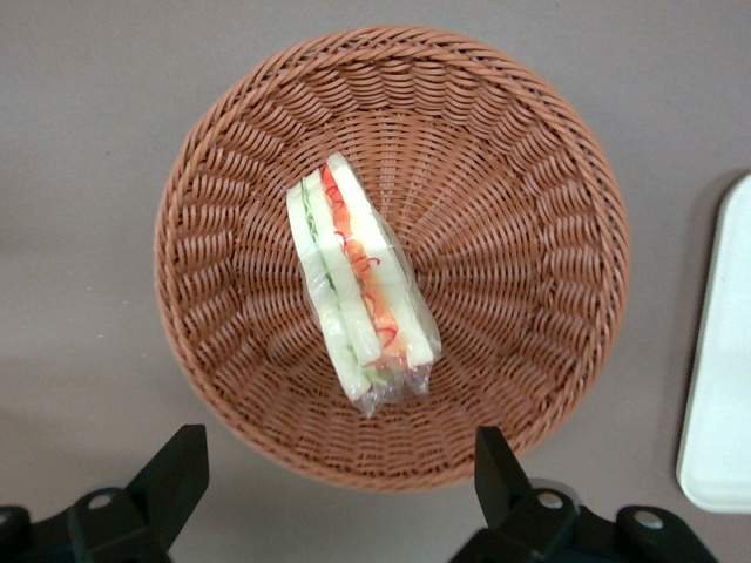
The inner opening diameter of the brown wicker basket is 273 millimeters.
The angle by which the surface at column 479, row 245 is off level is 5°.
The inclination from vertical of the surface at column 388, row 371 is 78°.
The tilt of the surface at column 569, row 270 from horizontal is 61°.
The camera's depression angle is 77°.
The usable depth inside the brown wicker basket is 46 millimeters.
